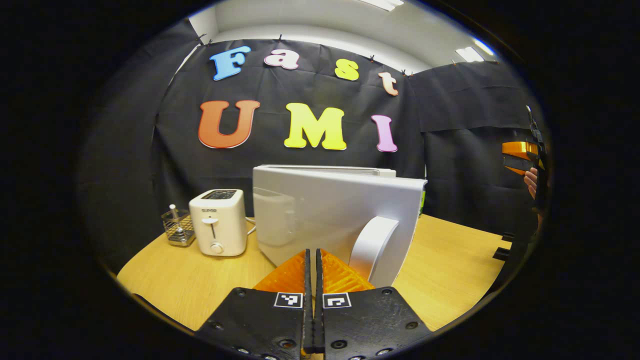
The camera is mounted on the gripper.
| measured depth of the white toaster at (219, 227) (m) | 0.298 |
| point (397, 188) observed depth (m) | 0.120 |
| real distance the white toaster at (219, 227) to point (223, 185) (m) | 0.434 |
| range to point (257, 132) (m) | 0.710 |
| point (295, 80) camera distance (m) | 0.751 |
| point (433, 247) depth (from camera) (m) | 0.369 |
